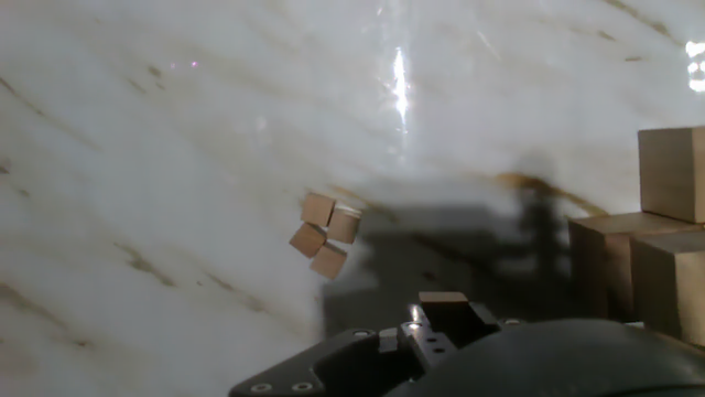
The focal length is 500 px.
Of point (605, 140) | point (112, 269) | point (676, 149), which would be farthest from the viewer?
point (112, 269)

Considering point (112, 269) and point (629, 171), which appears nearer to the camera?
point (629, 171)

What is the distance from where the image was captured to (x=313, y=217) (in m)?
0.351

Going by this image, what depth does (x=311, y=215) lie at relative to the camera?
1.152ft

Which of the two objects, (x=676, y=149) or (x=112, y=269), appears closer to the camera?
(x=676, y=149)

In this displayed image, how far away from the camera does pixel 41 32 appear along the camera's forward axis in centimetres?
36.3

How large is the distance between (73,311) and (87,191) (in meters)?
0.095

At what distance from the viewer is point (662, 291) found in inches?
10.58

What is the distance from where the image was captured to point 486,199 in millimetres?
363

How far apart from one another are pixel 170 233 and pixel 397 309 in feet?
0.590

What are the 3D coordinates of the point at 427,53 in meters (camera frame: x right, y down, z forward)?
(0.049, -0.104, 0.354)

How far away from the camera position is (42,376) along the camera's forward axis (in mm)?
394

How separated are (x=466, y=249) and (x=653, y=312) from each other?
0.412ft

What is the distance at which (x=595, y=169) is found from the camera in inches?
14.09

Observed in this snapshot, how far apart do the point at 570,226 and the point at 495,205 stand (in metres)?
0.055

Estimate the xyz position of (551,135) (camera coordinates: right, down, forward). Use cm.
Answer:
(13.7, -4.7, 35.7)

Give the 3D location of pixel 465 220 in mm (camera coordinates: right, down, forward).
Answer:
(78, 14, 366)

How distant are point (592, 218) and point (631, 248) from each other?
0.057m

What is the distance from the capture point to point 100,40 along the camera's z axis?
1.186 ft

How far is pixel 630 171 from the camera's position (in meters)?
0.357

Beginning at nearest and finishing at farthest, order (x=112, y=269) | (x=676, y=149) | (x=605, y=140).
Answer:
(x=676, y=149) → (x=605, y=140) → (x=112, y=269)

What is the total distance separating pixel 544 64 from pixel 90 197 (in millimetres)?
345
